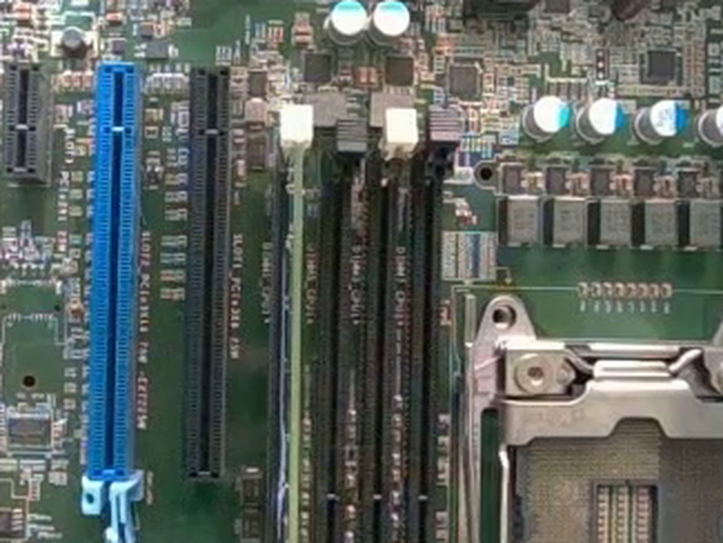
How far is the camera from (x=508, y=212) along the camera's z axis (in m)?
0.203

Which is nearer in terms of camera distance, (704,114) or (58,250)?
(58,250)

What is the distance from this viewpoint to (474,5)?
20.7cm

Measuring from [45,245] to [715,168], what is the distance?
155mm

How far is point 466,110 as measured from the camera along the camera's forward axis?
0.677 feet

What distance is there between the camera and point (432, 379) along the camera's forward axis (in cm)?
20.1

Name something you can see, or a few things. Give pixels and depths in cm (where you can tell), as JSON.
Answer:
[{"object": "socket", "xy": [628, 515], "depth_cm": 20.6}, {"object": "ram", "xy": [292, 381]}, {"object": "blue slot strip", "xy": [119, 272], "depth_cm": 18.7}]

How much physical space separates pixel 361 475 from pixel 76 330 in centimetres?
7.2

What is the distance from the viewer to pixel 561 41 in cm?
21.0

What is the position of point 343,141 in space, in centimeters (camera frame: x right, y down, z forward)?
(-0.4, -2.7, 18.3)

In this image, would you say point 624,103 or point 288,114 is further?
point 624,103

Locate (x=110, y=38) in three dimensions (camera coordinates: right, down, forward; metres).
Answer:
(-0.057, -0.053, 0.195)

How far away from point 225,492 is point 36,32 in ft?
0.372

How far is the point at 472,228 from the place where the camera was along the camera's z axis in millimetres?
205

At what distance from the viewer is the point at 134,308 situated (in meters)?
0.193

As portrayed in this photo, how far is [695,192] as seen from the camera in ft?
0.699
